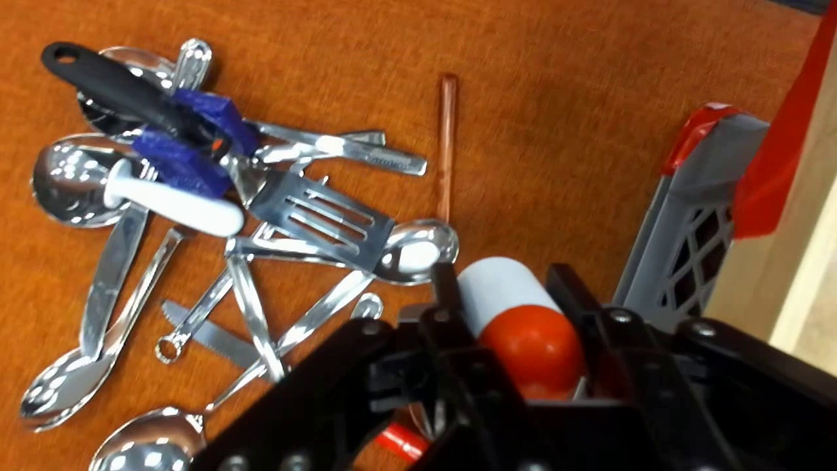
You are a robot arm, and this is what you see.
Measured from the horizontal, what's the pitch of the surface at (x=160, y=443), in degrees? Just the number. 30
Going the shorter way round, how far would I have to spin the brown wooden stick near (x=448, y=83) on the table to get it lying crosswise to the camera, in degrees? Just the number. 88
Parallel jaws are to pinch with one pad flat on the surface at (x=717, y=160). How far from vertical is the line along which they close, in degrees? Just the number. 75
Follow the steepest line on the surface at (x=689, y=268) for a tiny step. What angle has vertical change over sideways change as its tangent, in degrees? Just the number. 88
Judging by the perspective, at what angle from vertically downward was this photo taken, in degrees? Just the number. 3
